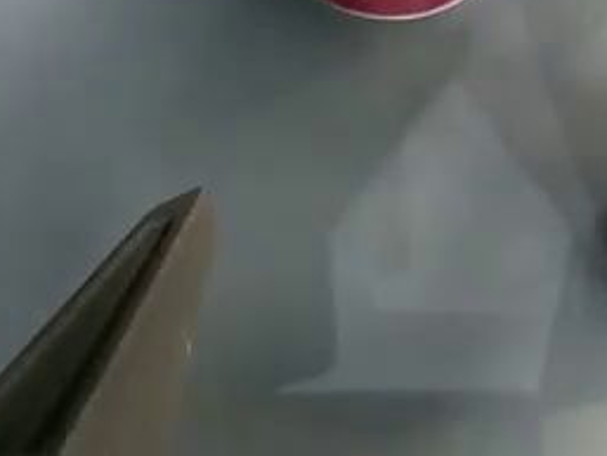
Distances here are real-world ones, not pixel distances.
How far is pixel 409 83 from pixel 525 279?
6.8 centimetres

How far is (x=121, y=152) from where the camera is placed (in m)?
0.227

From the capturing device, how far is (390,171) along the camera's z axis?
0.708 ft

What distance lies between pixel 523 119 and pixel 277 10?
0.082 m

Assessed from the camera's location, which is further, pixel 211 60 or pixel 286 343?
pixel 211 60

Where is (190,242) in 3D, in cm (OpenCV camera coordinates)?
(-1.6, 0.2, 12.0)

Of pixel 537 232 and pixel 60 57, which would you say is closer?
pixel 537 232

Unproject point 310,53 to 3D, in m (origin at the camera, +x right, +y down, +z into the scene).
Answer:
(0.003, -0.051, 0.235)

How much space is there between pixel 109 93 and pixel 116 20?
0.026 m

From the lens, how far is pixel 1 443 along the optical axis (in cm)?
8.7

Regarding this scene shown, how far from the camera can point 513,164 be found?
0.696 ft

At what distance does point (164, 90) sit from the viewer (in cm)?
23.4

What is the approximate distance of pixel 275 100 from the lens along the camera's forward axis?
0.229 meters

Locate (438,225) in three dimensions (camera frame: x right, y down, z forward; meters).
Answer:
(0.037, -0.001, 0.207)

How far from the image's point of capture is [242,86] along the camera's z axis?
9.15 inches

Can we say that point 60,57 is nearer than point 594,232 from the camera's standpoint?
No

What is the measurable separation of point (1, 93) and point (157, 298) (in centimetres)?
15.4

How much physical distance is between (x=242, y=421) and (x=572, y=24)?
151 millimetres

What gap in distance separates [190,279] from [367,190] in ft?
0.335

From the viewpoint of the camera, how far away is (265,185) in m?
0.218

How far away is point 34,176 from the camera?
8.93 inches
